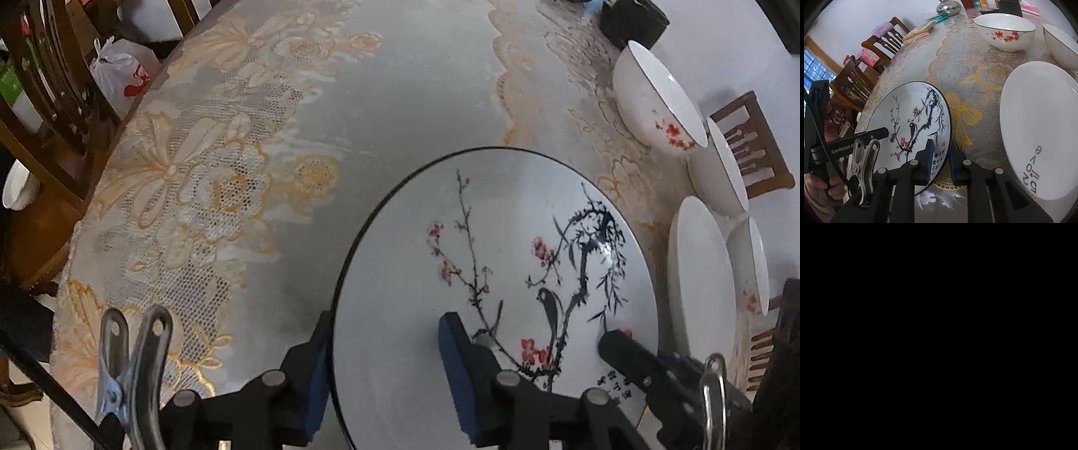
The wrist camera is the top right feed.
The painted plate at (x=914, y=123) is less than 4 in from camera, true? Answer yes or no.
no
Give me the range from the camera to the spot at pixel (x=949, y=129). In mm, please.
109 mm
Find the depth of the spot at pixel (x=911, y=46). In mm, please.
352 mm
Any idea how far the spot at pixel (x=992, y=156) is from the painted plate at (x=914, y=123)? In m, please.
0.122 m
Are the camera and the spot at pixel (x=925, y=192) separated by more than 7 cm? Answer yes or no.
yes
